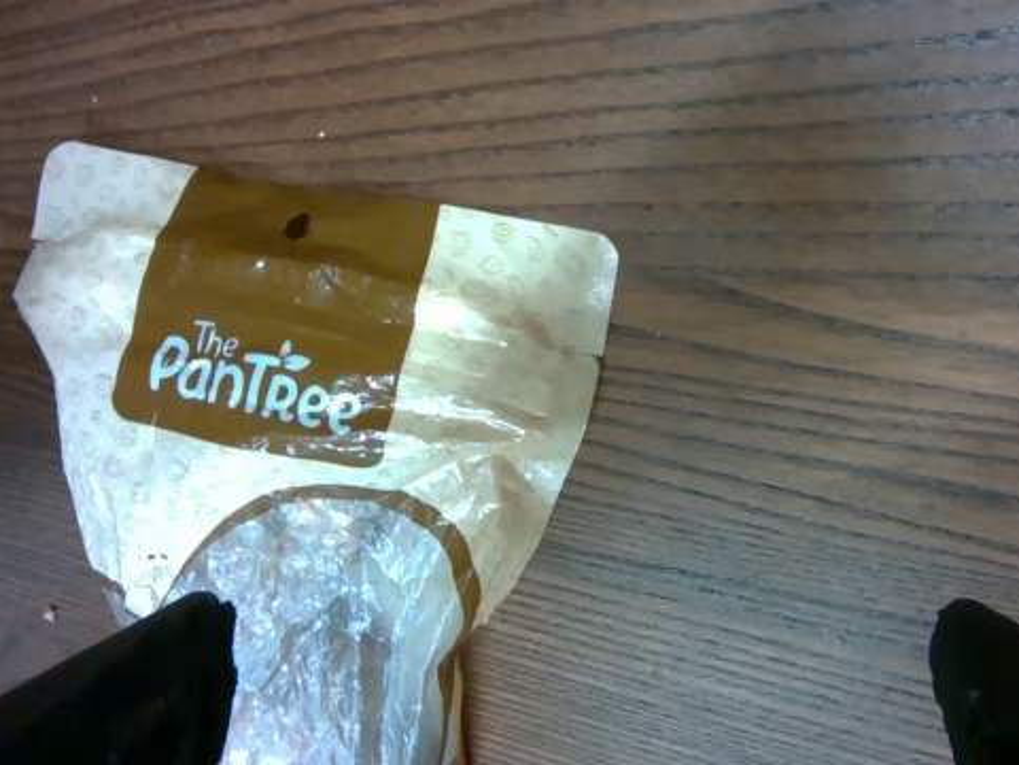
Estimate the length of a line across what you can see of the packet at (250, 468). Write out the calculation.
True size ≈ 12.3 cm
Edges: (62, 437), (546, 518)
Size in the image = √((546 − 62)² + (518 − 437)²) = 491 px
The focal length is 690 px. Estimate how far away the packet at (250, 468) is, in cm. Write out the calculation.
Depth = focal length × true size ÷ size in the image = 690 × 12.3 ÷ 491 = 17.3 cm
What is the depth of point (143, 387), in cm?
16.4
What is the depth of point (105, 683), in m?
0.070
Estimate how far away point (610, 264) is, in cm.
15.6
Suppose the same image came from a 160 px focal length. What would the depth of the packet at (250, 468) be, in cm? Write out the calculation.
Depth = focal length × true size ÷ size in the image = 160 × 12.3 ÷ 491 = 4.0 cm
